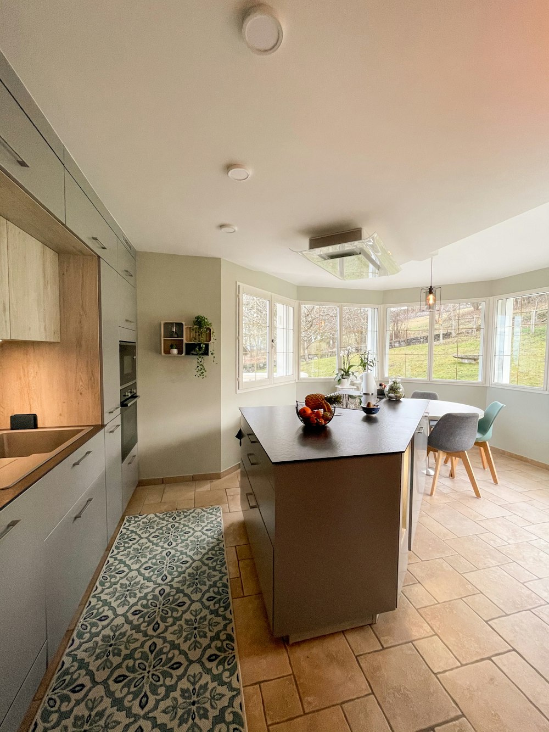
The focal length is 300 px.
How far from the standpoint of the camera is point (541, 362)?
3.93 meters

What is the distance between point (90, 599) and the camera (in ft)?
5.75

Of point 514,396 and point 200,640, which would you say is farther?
point 514,396

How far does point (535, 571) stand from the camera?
204 cm

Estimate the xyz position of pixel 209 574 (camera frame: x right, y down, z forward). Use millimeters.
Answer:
(-418, 1350, 1967)

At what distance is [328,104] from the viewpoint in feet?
4.06

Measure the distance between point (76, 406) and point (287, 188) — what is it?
1.95 meters

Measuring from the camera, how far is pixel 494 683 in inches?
52.3

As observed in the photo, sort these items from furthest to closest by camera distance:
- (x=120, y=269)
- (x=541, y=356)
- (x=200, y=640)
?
1. (x=541, y=356)
2. (x=120, y=269)
3. (x=200, y=640)

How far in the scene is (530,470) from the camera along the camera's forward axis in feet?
12.4

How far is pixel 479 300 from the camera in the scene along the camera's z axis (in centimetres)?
463

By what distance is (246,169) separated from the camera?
5.49ft

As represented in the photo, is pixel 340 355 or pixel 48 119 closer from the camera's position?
pixel 48 119

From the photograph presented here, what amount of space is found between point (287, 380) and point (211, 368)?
1626 millimetres

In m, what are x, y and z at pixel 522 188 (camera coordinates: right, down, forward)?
(1.47, -1.05, 1.80)

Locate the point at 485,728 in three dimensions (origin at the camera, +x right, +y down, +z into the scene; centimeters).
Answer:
(81, 139, 116)

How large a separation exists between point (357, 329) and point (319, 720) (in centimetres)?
487

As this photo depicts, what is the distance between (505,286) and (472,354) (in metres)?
1.05

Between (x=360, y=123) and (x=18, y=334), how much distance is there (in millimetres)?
1887

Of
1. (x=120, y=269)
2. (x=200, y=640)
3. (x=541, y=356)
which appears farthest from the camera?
(x=541, y=356)

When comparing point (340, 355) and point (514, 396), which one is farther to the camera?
point (340, 355)

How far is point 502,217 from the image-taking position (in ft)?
7.11

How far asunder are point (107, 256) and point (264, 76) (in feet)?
5.17
